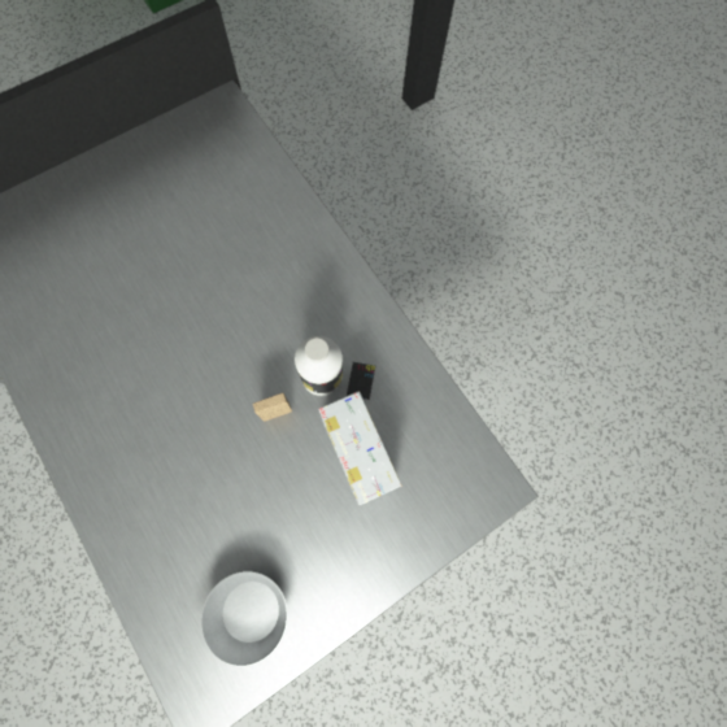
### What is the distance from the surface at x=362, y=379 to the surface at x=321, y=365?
12 cm.

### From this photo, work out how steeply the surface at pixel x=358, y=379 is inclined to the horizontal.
0°.

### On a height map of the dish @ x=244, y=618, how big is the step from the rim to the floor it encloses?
4 cm.

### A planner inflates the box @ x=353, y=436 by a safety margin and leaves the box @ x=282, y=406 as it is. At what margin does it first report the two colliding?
5 cm.

